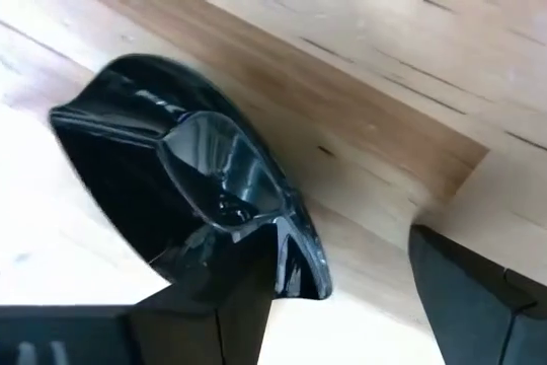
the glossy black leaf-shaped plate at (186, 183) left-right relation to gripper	Left.
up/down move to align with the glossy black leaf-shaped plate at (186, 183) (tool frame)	Up: 0.019m.
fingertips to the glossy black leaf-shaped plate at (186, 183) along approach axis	0.006m.
